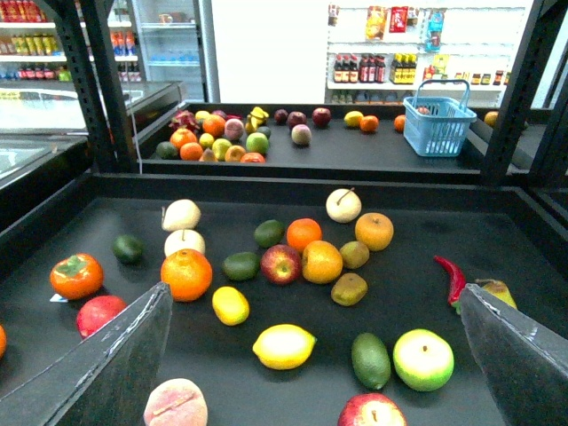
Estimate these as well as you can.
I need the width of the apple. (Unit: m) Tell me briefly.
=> Around 0.082 metres, I'd say.
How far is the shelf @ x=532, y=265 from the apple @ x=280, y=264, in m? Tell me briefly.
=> Around 0.573 metres, point to point.
